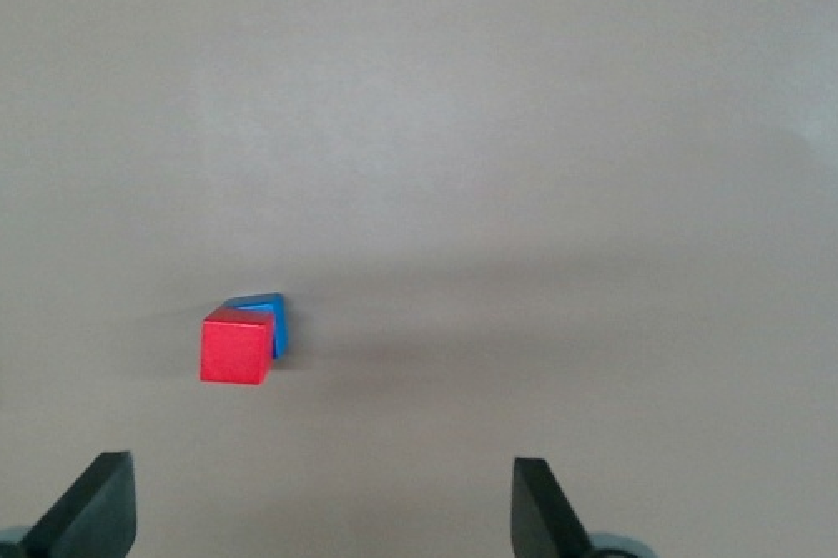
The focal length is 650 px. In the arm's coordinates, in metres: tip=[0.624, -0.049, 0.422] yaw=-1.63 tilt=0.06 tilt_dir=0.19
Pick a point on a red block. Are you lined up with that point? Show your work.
Red block: pixel (236, 337)
Going straight down, the gripper lands at: (362, 275)
Error right in the image ≈ -0.095 m
Error up in the image ≈ -0.035 m
Image right, in the arm's axes = (cos(yaw), sin(yaw)) = (cos(-1.63), sin(-1.63)) = (-0.059, -0.998)
Image up, in the arm's axes = (-sin(yaw), cos(yaw)) = (0.998, -0.059)
Move = error right × image right + error up × image up = -0.095 × (-0.059, -0.998) + (-0.035) × (0.998, -0.059) = (-0.029, 0.097) m
New position = tip + move = (0.624, -0.049) + (-0.029, 0.097) = (0.595, 0.048) m
Length of the move = √((-0.029)² + 0.097²) = 0.101 m
Lined up (within 0.02 m)? 0.101 ≥ 0.02, so no
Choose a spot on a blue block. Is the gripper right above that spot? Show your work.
Blue block: pixel (270, 301)
Going straight down, the gripper lands at: (362, 275)
Error right in the image ≈ -0.080 m
Error up in the image ≈ -0.018 m
Image right, in the arm's axes = (cos(yaw), sin(yaw)) = (cos(-1.63), sin(-1.63)) = (-0.059, -0.998)
Image up, in the arm's axes = (-sin(yaw), cos(yaw)) = (0.998, -0.059)
Move = error right × image right + error up × image up = -0.080 × (-0.059, -0.998) + (-0.018) × (0.998, -0.059) = (-0.013, 0.081) m
New position = tip + move = (0.624, -0.049) + (-0.013, 0.081) = (0.611, 0.032) m
Length of the move = √((-0.013)² + 0.081²) = 0.082 m
Lined up (within 0.02 m)? 0.082 ≥ 0.02, so no
